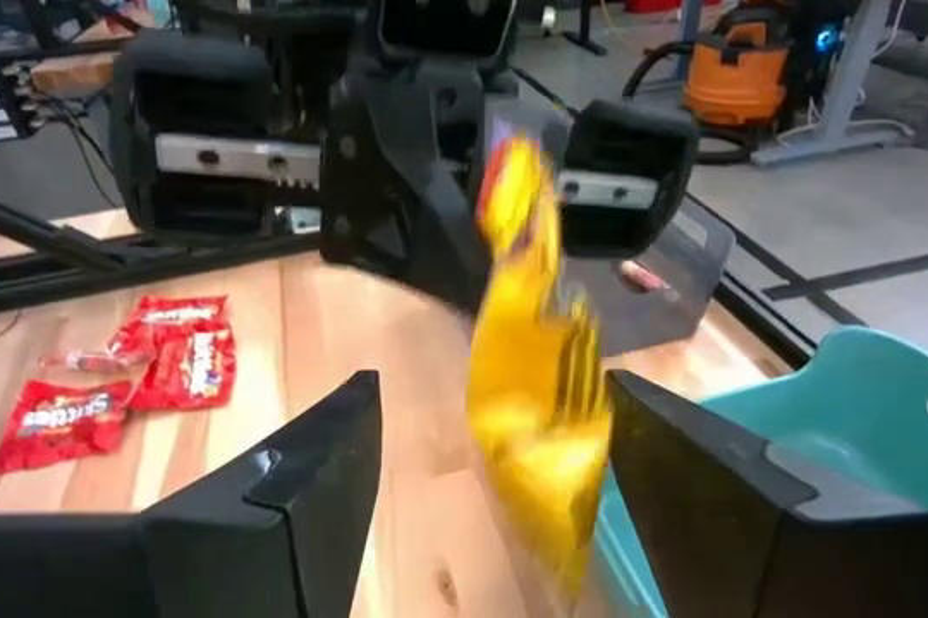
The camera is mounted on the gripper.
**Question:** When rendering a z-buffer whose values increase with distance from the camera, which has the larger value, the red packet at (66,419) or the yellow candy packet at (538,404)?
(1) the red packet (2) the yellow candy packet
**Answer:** 1

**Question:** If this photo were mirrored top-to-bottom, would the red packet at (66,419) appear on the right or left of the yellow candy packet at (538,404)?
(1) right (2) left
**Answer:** 2

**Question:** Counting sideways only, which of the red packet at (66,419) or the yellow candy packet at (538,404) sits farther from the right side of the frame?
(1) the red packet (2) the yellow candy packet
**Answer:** 1

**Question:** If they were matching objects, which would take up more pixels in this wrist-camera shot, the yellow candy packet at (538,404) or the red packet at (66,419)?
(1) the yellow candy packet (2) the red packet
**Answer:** 1

